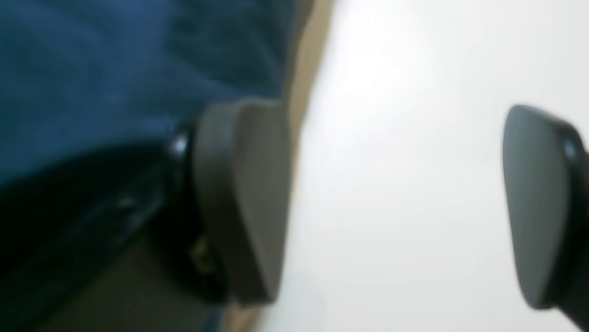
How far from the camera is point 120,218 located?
82 millimetres

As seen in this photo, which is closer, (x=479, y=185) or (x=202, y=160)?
(x=202, y=160)

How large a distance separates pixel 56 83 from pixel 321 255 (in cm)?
10.0

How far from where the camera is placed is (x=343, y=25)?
0.212 m

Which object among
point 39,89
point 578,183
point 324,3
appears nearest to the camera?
point 578,183

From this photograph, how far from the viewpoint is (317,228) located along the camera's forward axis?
0.605ft

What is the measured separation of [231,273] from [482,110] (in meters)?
0.140

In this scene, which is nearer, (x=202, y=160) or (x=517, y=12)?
(x=202, y=160)

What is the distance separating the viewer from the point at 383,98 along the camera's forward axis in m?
0.198

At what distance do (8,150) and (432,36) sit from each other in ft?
0.516

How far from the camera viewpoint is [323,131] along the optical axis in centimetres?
19.7

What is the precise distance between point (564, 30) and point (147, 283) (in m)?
0.202

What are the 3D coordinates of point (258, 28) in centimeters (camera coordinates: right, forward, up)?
(-1.1, 17.0, 4.6)

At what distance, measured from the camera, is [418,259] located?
0.574ft

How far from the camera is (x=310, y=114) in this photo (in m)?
0.200

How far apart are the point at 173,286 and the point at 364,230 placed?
107 mm

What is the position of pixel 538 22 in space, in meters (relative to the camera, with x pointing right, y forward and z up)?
(0.110, 0.201, 0.065)

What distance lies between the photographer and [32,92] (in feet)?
0.525

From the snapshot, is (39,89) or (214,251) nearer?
(214,251)

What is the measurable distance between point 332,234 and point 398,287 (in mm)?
32

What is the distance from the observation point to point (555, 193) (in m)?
0.076

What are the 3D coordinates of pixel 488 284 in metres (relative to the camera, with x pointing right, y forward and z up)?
(0.072, 0.168, -0.044)

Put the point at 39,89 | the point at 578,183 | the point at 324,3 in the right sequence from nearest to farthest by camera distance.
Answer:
1. the point at 578,183
2. the point at 39,89
3. the point at 324,3
